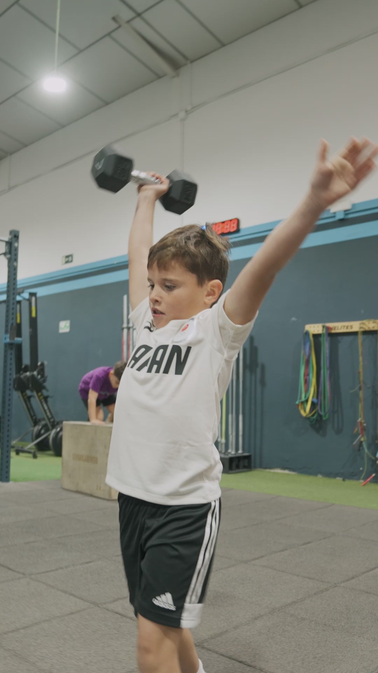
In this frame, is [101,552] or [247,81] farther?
[247,81]

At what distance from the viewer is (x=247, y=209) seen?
569 cm

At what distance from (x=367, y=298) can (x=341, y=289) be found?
0.86ft

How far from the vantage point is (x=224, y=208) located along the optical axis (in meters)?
5.91

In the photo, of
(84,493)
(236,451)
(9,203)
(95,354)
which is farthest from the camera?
(9,203)

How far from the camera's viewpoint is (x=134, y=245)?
4.76 ft

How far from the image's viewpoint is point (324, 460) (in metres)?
4.97

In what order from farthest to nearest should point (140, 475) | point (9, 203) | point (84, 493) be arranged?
point (9, 203) → point (84, 493) → point (140, 475)

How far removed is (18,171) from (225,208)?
13.8ft

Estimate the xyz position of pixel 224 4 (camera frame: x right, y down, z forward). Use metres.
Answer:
(0.35, -3.25, 5.36)

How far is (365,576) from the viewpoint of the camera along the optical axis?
2.25m

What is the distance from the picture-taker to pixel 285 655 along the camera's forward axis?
1551 mm

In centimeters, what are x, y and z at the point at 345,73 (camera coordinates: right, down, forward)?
(144, -242, 503)

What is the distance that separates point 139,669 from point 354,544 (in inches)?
78.2

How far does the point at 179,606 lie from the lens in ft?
3.32

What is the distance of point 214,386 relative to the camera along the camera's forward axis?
3.65 ft

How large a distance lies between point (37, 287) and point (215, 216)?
3.37m

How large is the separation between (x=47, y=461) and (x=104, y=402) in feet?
3.62

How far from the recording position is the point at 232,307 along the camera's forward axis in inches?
41.4

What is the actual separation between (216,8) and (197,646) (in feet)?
18.5

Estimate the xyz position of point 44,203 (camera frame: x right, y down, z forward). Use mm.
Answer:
(-2126, -1956, 8039)

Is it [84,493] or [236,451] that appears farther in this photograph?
[236,451]

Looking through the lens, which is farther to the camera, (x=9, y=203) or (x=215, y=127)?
(x=9, y=203)
